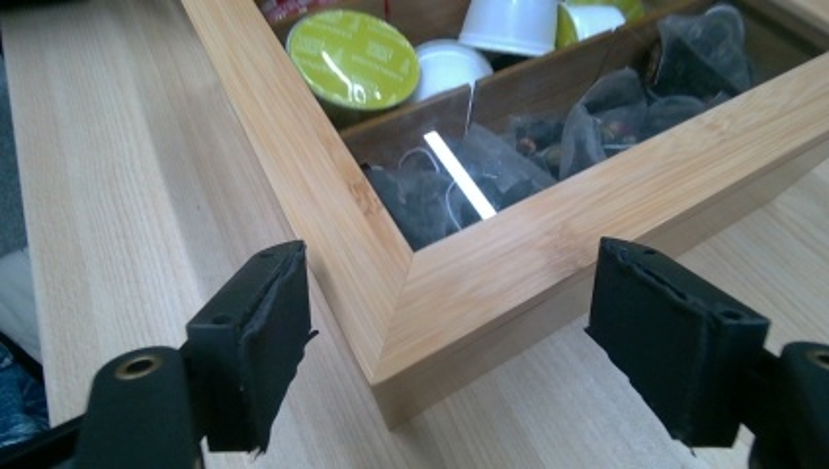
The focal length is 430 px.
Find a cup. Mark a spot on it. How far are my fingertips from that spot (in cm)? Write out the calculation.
Where the fingertips would meet: at (447, 259), depth ≈ 11.2 cm
Cup: at (507, 26), depth ≈ 18.6 cm
Forward = object depth - fingertip depth = 18.6 - 11.2 = 7.4 cm
Right of the fingertips ≈ 3.2 cm
Down from the fingertips ≈ -9.8 cm
Distance = sqrt(forward^2 + right^2 + down^2) = sqrt(7.4^2 + 3.2^2 + (-9.8)^2) = 12.7 cm
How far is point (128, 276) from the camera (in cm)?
19.5
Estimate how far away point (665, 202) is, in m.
0.122
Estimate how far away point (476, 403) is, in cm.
16.8
